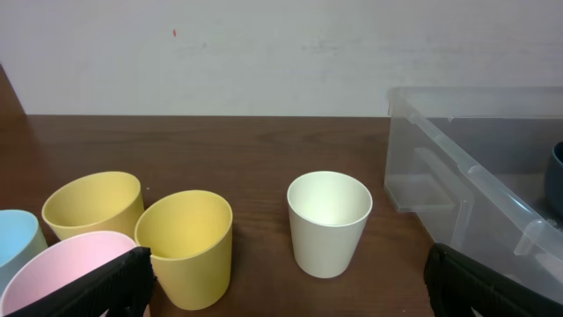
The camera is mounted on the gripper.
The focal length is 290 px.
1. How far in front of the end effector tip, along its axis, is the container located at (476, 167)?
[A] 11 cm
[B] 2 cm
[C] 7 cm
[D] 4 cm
[A] 11 cm
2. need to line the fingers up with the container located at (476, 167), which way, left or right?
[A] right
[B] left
[A] right
